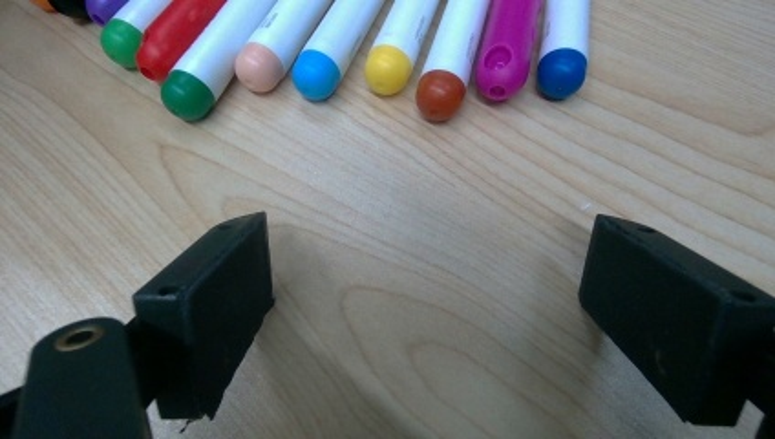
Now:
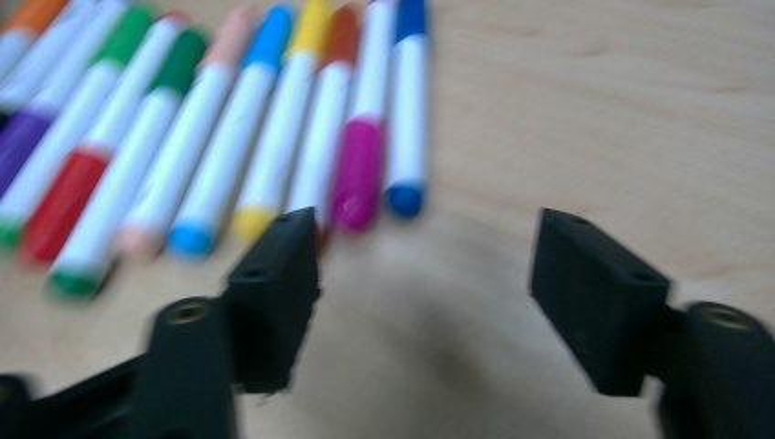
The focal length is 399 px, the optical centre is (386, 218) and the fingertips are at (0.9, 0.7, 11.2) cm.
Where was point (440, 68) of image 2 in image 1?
out of view
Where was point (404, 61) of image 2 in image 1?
out of view
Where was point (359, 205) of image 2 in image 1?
[510, 66]
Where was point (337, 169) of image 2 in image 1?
[489, 19]
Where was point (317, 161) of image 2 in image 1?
[469, 8]
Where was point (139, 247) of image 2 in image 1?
[261, 73]
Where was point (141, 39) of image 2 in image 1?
out of view
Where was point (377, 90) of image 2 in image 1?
out of view
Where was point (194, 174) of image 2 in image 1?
[333, 2]
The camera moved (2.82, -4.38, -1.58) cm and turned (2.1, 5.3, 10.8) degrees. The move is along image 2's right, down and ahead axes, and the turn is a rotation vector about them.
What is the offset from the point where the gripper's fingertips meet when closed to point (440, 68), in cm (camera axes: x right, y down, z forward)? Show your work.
Same point in image 1: out of view, so can't triangulate
Estimated depth ≈ 19.6 cm
Right of the camera = (x − centre x) × depth ÷ focal length = (440 − 386) × 19.6 ÷ 399 = 2.7 cm
Down from the camera = (y − centre y) × depth ÷ focal length = (68 − 218) × 19.6 ÷ 399 = -7.4 cm
Offset = (right, down, depth) − fingertips = (2.7, -7.4, 19.6) − (0.9, 0.7, 11.2) = (1.8, -8.1, 8.4) cm
If I closed now, would that point be between the fingertips? no
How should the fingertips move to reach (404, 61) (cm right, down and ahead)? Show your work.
Same point in image 1: out of view, so can't triangulate
Estimated depth ≈ 17.8 cm
Right of the camera = (x − centre x) × depth ÷ focal length = (404 − 386) × 17.8 ÷ 399 = 0.8 cm
Down from the camera = (y − centre y) × depth ÷ focal length = (61 − 218) × 17.8 ÷ 399 = -7.0 cm
Offset = (right, down, depth) − fingertips = (0.8, -7.0, 17.8) − (0.9, 0.7, 11.2) = (-0.1, -7.7, 6.6) cm
If I closed now, would that point be between the fingertips? no
